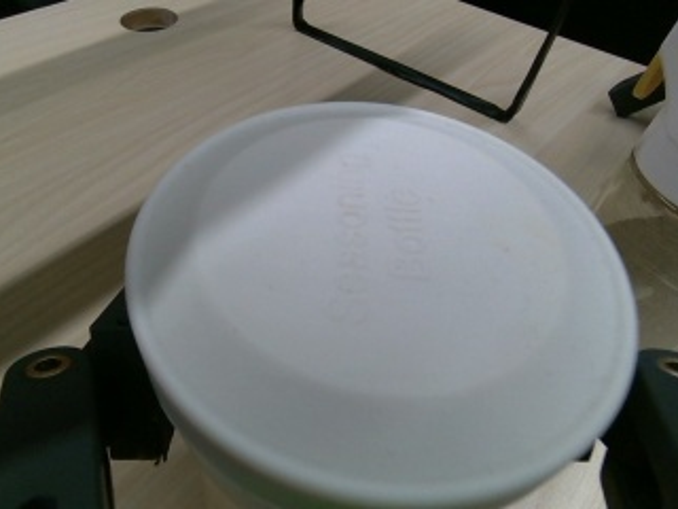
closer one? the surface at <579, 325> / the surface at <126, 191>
The surface at <579, 325>.
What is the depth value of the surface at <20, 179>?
Roughly 22.5cm.
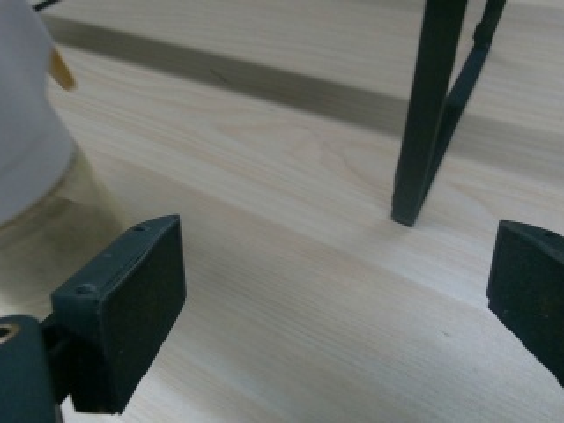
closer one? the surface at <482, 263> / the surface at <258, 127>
The surface at <482, 263>.
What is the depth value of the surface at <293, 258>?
Roughly 16.1cm.
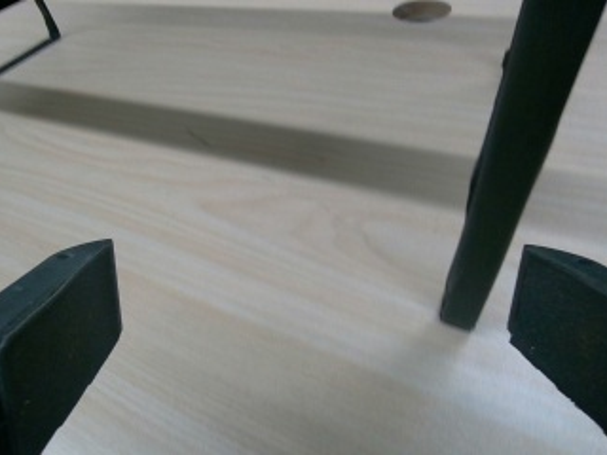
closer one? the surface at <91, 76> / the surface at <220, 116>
The surface at <220, 116>.
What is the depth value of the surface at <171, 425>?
Roughly 12.1cm.
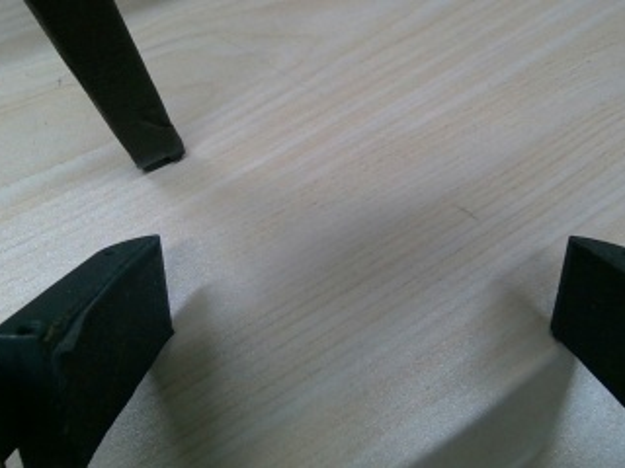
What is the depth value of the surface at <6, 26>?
Roughly 14.3cm.
